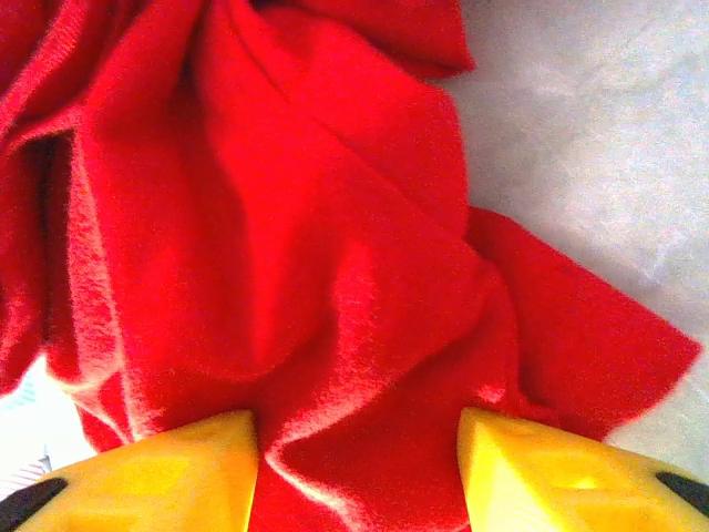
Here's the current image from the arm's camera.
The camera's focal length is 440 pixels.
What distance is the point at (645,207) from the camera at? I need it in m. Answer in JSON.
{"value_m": 0.074}

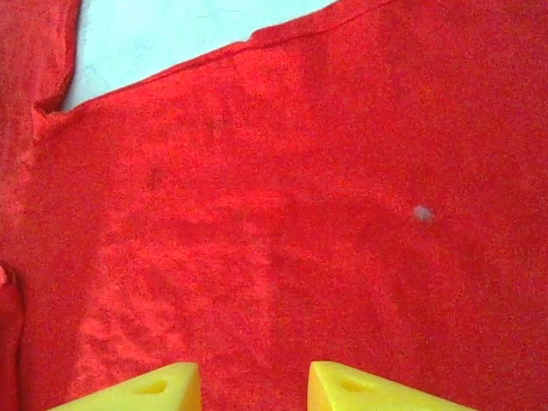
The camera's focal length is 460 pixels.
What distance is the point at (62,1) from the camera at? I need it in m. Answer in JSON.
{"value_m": 0.354}

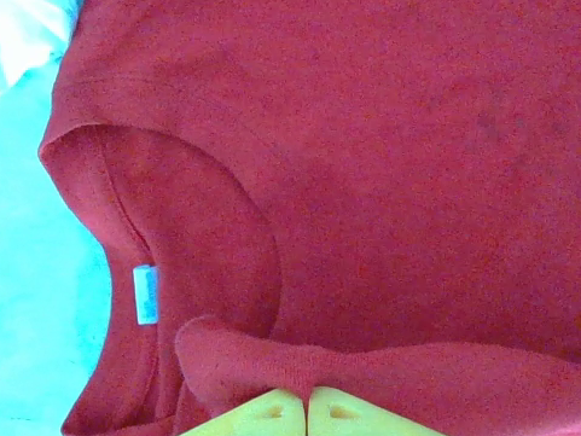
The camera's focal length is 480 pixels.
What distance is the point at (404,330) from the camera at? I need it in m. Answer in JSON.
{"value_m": 0.211}

